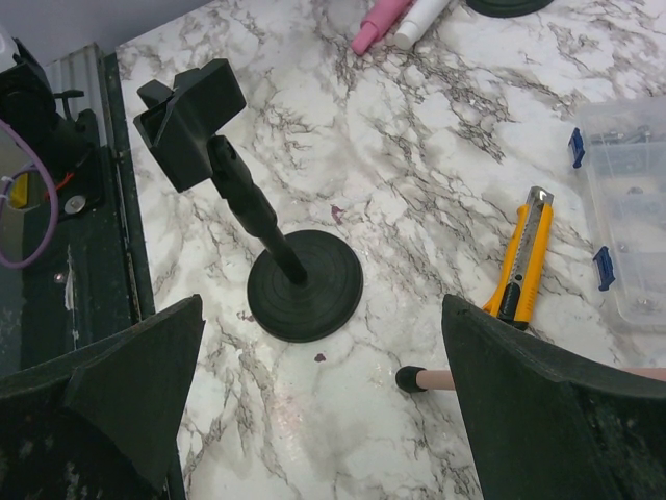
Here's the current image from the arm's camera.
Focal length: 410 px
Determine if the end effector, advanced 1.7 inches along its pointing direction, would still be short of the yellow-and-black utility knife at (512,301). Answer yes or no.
Yes.

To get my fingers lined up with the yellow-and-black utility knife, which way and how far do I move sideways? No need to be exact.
Right: 6 inches.

